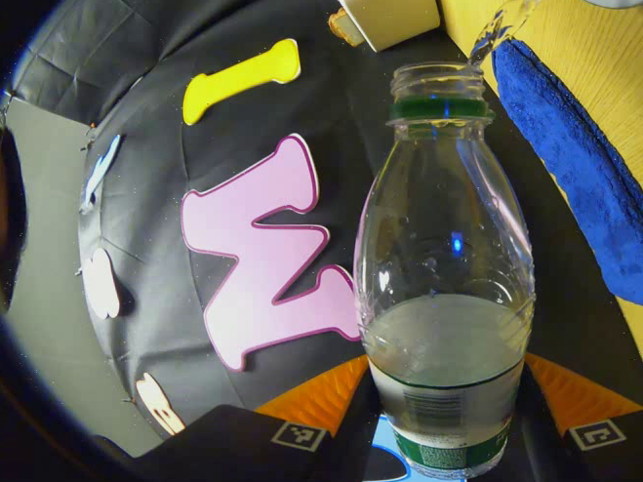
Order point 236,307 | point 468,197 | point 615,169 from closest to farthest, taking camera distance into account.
point 468,197 < point 615,169 < point 236,307

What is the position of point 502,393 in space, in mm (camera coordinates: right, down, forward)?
(56, 64, 84)

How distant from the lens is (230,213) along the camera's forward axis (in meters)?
0.492

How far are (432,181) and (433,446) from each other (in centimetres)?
11.8

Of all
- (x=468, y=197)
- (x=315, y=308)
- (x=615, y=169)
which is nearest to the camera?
(x=468, y=197)

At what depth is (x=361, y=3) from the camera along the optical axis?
0.351 metres

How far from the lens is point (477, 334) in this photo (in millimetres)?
78

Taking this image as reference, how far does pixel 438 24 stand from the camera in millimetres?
424

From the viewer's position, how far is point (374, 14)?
1.245 ft

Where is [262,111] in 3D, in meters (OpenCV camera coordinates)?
(-0.121, -0.249, 0.513)

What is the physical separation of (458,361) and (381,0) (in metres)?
0.537

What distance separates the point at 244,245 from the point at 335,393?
0.384 meters

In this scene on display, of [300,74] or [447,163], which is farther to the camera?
[300,74]

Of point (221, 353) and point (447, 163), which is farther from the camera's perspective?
point (221, 353)

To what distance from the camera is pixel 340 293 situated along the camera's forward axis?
1.286 ft

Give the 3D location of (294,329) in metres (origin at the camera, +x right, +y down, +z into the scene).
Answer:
(-0.044, 0.134, 0.415)

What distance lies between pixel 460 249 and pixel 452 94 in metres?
0.051

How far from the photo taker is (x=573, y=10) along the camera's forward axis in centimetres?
9.8

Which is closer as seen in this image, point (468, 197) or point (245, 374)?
point (468, 197)

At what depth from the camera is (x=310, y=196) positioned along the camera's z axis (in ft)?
1.423

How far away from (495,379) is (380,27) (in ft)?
1.871

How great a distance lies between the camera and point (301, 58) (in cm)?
51.2

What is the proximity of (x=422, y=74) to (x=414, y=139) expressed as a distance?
2.3cm
